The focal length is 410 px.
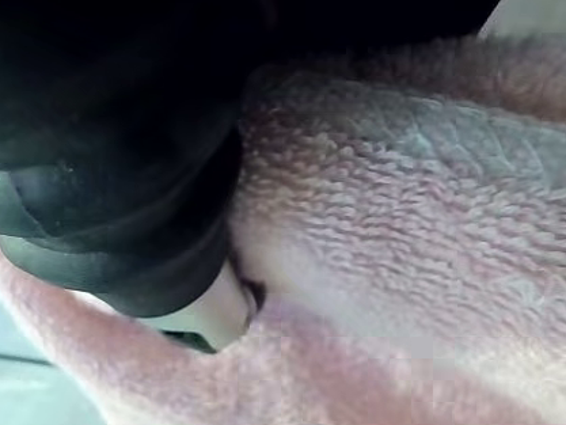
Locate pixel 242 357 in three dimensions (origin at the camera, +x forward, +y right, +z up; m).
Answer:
(0.093, -0.010, -0.034)

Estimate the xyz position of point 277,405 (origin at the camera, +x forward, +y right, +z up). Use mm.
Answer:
(95, -1, -46)

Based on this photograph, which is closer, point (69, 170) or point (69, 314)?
point (69, 170)

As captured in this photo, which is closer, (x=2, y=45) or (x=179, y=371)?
(x=2, y=45)

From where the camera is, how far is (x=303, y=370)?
0.093 metres

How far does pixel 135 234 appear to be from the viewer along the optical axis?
0.202 ft

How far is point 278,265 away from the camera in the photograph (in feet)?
0.257

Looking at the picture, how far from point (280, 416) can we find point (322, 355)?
0.019 metres

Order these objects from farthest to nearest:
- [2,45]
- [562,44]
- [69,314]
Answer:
[69,314], [562,44], [2,45]

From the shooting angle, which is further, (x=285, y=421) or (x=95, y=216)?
(x=285, y=421)

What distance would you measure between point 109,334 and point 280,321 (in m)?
0.041

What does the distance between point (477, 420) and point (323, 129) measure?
0.263ft

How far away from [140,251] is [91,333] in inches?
1.79

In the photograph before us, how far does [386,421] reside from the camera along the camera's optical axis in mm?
95

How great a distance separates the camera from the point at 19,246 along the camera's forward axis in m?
0.062

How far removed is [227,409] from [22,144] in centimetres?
7.7

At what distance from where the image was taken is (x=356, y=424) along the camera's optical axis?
3.73 inches

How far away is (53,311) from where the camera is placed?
0.093m

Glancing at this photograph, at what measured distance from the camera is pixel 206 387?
0.315ft

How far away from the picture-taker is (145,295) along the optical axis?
0.066m

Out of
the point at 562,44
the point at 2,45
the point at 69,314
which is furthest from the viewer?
the point at 69,314

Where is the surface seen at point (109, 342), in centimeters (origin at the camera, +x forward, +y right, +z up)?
(9.3, -4.1, -3.1)

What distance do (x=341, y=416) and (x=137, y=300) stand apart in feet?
0.190
